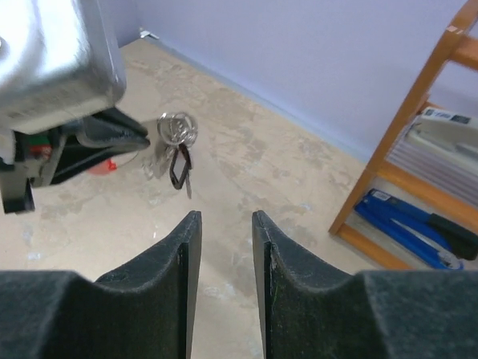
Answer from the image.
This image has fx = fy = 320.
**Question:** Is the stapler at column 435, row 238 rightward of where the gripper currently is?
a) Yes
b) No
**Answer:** a

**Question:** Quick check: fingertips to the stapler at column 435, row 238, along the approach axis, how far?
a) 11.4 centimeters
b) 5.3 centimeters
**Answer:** a

